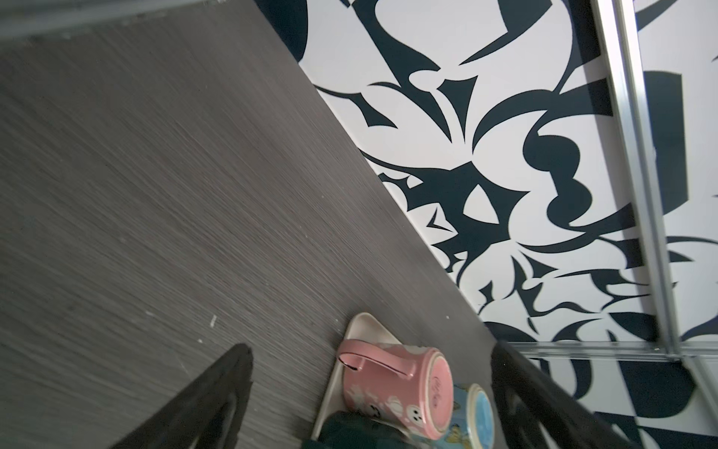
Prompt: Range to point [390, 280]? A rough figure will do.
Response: 0.49 m

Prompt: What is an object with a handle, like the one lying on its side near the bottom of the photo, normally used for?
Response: It is normally used for drinking hot drinks such as coffee or tea.

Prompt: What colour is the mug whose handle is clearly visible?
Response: Pink

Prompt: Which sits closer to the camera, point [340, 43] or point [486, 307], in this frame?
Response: point [340, 43]

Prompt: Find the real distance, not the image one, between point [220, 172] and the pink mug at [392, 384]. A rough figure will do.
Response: 0.30 m

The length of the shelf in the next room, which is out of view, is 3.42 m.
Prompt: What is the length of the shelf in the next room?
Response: 3.42 m

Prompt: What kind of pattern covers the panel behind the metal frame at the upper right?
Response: It has a bold black and white pattern of curved, abstract shapes.

